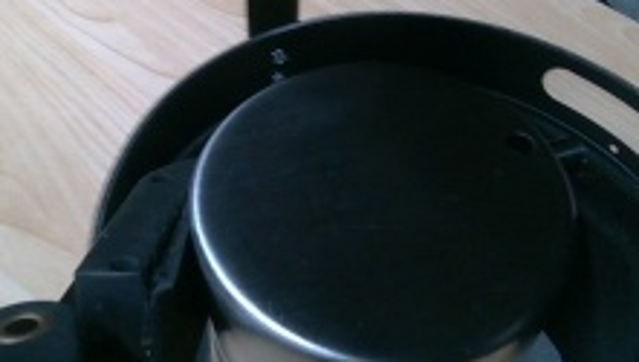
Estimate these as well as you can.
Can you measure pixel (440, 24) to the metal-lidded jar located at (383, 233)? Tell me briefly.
Somewhere around 10.0 in.
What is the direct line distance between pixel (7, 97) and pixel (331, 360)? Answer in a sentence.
That's roughly 11.9 in.
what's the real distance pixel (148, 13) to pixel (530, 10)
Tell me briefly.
Approximately 9.1 in.
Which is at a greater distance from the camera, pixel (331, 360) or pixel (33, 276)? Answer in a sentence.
Pixel (33, 276) is farther.
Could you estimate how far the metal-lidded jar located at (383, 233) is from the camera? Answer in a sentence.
The depth is 2.9 in.
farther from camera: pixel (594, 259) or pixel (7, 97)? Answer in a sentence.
Pixel (7, 97) is further away.
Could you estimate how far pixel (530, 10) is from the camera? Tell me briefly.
15.2 in or so.
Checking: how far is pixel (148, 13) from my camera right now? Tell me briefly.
About 14.3 in from the camera.
